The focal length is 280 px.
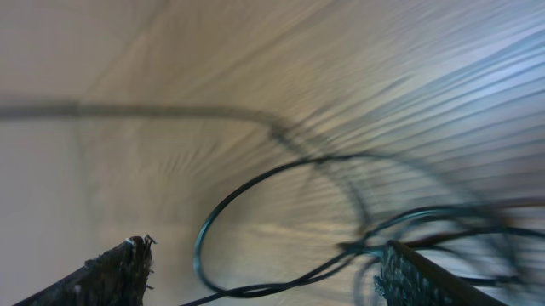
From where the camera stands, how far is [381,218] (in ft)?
0.82

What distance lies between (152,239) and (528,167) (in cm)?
59.5

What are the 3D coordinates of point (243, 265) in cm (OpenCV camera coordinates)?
(-3.8, 15.9, 38.3)

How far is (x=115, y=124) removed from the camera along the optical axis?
64.3 cm

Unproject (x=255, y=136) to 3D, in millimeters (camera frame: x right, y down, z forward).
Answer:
(-19, -19, 345)

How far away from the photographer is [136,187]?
59.5cm

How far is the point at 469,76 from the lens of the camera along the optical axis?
0.20 meters

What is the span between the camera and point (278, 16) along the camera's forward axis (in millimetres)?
304

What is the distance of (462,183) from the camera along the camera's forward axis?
0.21 meters

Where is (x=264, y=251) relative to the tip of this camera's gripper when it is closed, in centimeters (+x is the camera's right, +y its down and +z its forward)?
(-0.7, 9.3, 25.7)

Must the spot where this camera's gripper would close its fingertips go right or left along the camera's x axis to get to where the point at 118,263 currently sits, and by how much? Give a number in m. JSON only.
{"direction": "left", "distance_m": 0.043}

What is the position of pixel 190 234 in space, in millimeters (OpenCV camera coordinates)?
(-135, 140, 466)

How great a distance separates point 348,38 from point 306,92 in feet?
0.21

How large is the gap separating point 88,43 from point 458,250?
26.78 inches

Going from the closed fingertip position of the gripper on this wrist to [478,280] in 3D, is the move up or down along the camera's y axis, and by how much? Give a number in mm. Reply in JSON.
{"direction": "down", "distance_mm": 62}

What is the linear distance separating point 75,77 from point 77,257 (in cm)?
51.1

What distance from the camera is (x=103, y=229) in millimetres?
776

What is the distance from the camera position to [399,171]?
23.5 centimetres

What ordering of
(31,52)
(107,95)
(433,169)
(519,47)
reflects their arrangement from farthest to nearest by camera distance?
(107,95)
(31,52)
(433,169)
(519,47)

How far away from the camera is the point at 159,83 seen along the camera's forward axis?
49.0 centimetres

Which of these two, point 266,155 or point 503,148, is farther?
point 266,155

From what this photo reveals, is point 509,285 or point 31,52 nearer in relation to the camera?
point 509,285

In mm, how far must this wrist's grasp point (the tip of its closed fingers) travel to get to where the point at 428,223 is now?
185

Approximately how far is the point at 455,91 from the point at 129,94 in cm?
57.3

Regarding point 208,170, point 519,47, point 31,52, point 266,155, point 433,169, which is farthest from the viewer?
point 31,52

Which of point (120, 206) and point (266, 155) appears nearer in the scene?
point (266, 155)

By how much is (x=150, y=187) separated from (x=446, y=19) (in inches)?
21.10
